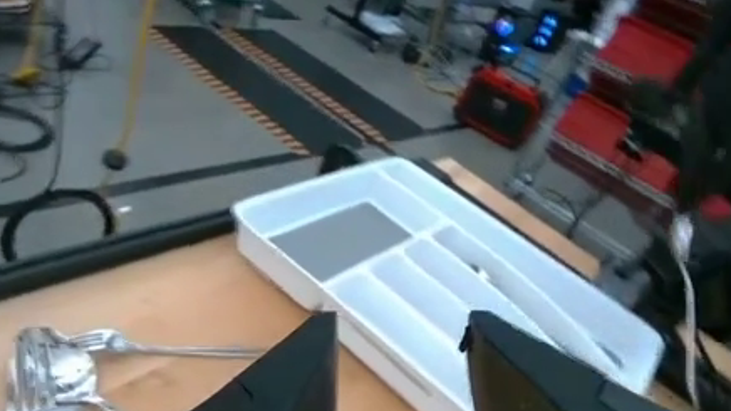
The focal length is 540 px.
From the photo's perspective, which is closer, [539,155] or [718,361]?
[718,361]

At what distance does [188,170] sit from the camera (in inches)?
86.12

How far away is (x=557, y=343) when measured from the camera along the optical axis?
596 mm

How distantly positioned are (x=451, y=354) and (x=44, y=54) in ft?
9.007

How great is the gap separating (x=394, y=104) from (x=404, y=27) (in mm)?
1430

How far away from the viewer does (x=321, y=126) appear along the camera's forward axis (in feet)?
9.668

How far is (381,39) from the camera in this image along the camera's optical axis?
4498 millimetres

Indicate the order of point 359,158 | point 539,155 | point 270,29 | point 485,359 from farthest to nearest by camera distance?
point 270,29 > point 539,155 > point 359,158 > point 485,359

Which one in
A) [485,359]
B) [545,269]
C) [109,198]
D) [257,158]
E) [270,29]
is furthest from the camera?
[270,29]

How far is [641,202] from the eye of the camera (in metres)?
2.479

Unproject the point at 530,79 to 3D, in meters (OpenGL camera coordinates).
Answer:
(1.111, 0.842, -3.753)

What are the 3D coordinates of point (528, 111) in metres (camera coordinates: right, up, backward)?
(1.025, 0.585, -3.486)

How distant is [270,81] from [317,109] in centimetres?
34.5

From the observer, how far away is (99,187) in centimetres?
191.7

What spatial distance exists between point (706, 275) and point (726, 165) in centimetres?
15.6

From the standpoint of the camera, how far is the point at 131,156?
2134 millimetres

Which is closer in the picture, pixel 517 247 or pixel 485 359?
pixel 485 359

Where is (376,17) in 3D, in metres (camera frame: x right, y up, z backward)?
(0.086, 1.560, -4.662)

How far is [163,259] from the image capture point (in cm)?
49.6

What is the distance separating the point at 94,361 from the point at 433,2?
15.830 feet

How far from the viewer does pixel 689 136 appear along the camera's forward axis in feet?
1.566

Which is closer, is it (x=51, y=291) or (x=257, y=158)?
(x=51, y=291)

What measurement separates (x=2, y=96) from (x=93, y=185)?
65.9 cm
